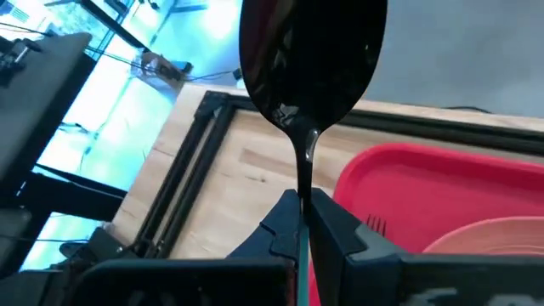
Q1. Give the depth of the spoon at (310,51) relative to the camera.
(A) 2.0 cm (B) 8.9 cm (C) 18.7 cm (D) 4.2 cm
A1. B

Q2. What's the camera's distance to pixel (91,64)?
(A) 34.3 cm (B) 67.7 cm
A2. B

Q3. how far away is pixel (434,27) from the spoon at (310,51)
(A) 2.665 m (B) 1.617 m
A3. B

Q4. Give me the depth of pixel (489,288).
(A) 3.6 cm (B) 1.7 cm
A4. A

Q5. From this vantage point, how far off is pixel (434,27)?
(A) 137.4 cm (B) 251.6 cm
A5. A

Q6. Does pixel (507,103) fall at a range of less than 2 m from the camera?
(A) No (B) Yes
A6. B

